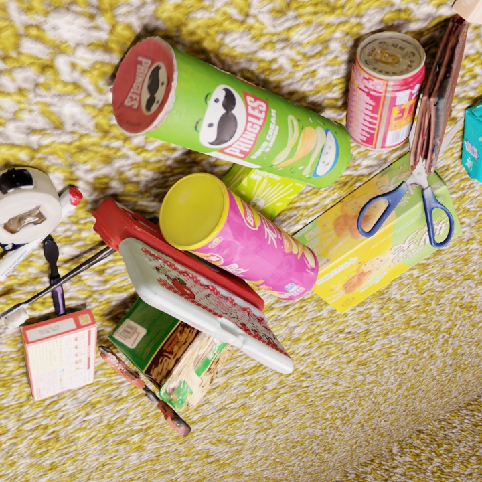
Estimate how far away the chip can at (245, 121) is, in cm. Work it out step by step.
Edges: (117, 72), (339, 176)
Actual size across the view ≈ 21.0 cm
Apparent size = sqrt((339 - 117)^2 + (176 - 72)^2) = 245 px
Focal length ≈ 610 px
Distance from the camera = focal length * actual size / apparent size = 610 * 21.0 / 245 = 52.3 cm
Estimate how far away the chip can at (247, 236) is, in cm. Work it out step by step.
Edges: (165, 197), (318, 273)
Actual size across the view ≈ 17.3 cm
Apparent size = sqrt((318 - 165)^2 + (273 - 197)^2) = 171 px
Distance from the camera = focal length * actual size / apparent size = 610 * 17.3 / 171 = 61.7 cm
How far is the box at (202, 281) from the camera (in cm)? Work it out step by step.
Edges: (95, 232), (287, 354)
Actual size across the view ≈ 21.3 cm
Apparent size = sqrt((287 - 95)^2 + (354 - 232)^2) = 227 px
Distance from the camera = focal length * actual size / apparent size = 610 * 21.3 / 227 = 57.2 cm
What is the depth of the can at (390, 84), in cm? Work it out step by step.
Edges: (399, 32), (368, 148)
Actual size across the view ≈ 11.2 cm
Apparent size = sqrt((399 - 368)^2 + (148 - 32)^2) = 120 px
Distance from the camera = focal length * actual size / apparent size = 610 * 11.2 / 120 = 56.9 cm
